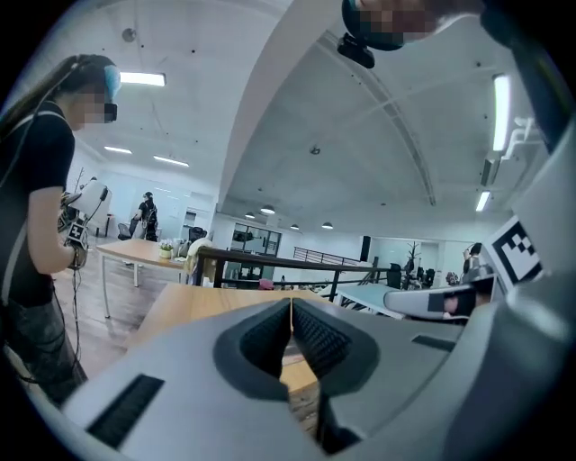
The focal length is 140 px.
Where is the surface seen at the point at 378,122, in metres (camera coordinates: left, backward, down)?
(-1.607, -1.762, -1.959)

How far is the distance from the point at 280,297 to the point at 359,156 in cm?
348.0

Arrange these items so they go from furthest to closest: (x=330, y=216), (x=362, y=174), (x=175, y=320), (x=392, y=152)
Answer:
(x=330, y=216) → (x=362, y=174) → (x=392, y=152) → (x=175, y=320)

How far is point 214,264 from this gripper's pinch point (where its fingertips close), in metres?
1.065

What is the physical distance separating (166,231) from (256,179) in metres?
3.873

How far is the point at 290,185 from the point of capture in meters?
5.034

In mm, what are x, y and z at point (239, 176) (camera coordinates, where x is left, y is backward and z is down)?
(1872, -4801, -2112)

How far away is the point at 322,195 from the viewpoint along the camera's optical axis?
5328mm

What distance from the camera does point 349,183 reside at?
13.413 ft

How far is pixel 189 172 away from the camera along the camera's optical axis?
4.532 m

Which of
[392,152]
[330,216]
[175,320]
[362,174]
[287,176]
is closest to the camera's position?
[175,320]

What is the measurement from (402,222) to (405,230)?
309 mm

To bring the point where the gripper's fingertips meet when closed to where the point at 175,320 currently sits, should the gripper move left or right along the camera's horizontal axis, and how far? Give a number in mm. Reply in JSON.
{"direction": "left", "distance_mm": 481}

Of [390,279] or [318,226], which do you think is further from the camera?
[318,226]

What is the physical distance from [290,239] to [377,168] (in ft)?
15.903

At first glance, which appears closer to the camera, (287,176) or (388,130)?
(388,130)

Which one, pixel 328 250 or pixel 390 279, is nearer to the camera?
pixel 390 279

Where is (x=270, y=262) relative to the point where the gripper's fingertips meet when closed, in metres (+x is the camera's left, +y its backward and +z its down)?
(0.170, -1.064, 0.226)

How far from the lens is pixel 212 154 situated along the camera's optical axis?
13.129ft

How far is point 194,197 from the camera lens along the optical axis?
15.127ft

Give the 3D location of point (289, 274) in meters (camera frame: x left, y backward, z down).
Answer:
(-0.035, -7.833, 2.575)

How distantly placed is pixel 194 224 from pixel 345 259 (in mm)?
6577

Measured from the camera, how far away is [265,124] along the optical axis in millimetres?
2474

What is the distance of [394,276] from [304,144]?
3.542 metres

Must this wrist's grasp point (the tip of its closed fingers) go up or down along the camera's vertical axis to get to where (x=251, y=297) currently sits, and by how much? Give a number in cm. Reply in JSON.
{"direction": "down", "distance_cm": 40.7}

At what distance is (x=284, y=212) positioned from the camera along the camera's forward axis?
662.0 cm

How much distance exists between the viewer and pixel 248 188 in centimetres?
562.6
